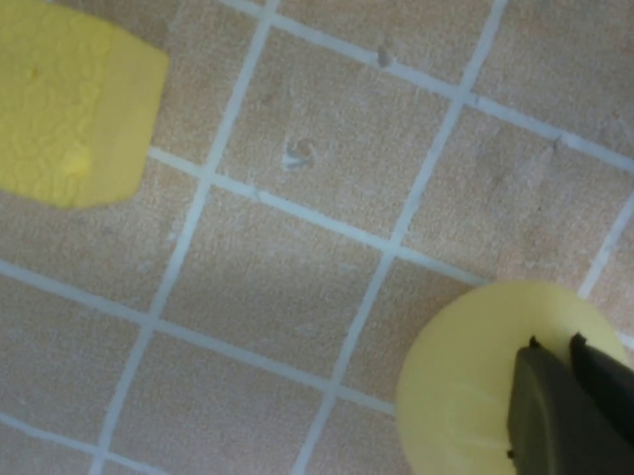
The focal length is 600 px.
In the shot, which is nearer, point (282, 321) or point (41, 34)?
point (41, 34)

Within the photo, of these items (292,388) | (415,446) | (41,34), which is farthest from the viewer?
(292,388)

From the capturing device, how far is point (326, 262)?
0.149 metres

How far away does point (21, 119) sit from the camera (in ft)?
0.362

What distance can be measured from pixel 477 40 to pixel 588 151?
0.038m

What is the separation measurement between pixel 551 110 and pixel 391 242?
4.9 cm

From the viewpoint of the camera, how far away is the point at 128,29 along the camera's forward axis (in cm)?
14.0

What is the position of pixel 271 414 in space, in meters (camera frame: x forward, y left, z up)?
(0.155, 0.012, -0.046)

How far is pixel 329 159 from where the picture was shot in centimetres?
14.5

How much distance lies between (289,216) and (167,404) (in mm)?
58

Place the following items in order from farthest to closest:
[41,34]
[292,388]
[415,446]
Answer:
[292,388], [415,446], [41,34]

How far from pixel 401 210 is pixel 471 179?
1.8 centimetres

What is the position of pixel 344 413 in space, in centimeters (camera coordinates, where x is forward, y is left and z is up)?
(15.5, -0.7, -4.6)

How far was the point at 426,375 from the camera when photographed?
0.131 metres

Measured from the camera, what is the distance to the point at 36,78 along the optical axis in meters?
0.109

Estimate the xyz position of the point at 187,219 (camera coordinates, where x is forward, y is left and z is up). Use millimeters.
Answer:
(147, 32, 4)

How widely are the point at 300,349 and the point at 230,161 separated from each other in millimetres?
50

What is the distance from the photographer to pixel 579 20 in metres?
0.140

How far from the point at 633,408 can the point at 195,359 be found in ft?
0.331

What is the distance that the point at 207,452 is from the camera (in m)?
0.157

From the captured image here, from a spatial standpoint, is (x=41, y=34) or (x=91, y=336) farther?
(x=91, y=336)

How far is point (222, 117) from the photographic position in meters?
0.144
